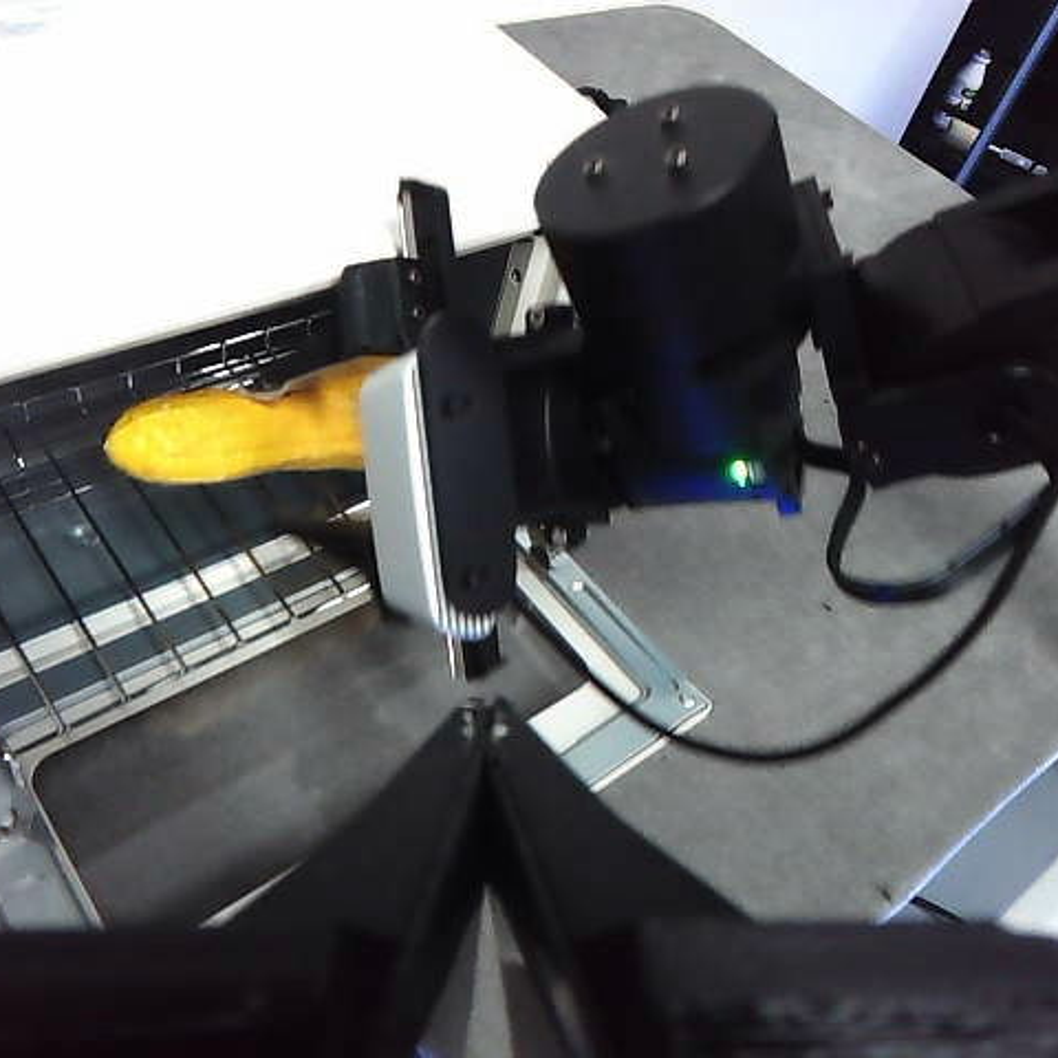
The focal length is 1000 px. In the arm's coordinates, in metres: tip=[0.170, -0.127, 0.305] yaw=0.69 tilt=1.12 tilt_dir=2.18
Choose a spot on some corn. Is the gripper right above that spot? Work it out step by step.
Corn: at (236, 426)
Where the gripper would land: below the picture
Gap right in the picture ≈ -0.062 m
Gap up in the picture ≈ 0.184 m
Picture right, in the arm's axes = (cos(yaw), sin(yaw)) = (cos(0.69), sin(0.69)) = (0.771, 0.637)
Picture up, in the arm's axes = (-sin(yaw), cos(yaw)) = (-0.637, 0.771)
Move = gap right × picture right + gap up × picture up = -0.062 × (0.771, 0.637) + 0.184 × (-0.637, 0.771) = (-0.165, 0.102) m
New position = tip + move = (0.170, -0.127) + (-0.165, 0.102) = (0.005, -0.025) m
Distance to move = √((-0.165)² + 0.102²) = 0.194 m
Lined up (within 0.02 m)? 0.194 ≥ 0.02, so no
